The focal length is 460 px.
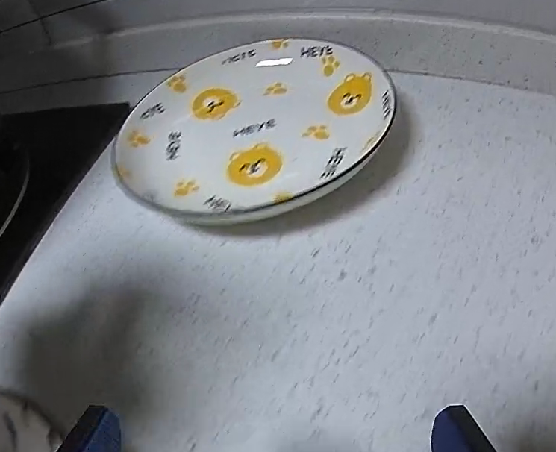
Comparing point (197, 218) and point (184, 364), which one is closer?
point (184, 364)

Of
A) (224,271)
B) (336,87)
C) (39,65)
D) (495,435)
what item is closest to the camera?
(495,435)

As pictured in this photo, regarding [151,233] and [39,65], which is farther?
[39,65]

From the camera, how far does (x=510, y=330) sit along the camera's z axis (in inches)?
8.05

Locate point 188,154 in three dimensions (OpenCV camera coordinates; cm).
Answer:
(-6.7, -5.4, 33.5)

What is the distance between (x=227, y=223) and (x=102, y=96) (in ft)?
0.858

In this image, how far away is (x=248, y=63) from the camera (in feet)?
1.263

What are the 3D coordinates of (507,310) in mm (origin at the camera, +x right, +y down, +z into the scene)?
(119, 41, 212)

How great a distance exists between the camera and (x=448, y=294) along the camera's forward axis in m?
0.225

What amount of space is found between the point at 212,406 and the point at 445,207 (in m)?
0.176

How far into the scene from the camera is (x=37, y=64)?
48.3cm

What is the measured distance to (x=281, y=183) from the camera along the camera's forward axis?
296 millimetres

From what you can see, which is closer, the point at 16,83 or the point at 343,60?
the point at 343,60

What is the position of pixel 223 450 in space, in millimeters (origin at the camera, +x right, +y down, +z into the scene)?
(-25, 103, 190)

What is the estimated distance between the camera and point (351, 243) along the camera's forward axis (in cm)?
25.8

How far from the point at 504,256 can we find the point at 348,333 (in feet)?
0.329

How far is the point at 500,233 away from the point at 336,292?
0.105m

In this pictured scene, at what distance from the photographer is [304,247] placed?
0.860 feet

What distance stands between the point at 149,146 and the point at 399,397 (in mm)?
255

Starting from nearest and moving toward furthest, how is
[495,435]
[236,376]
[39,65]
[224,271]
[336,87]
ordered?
[495,435] < [236,376] < [224,271] < [336,87] < [39,65]

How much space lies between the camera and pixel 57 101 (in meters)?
0.470

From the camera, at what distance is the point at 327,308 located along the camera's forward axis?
0.232 m

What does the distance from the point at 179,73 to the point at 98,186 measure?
12.2cm
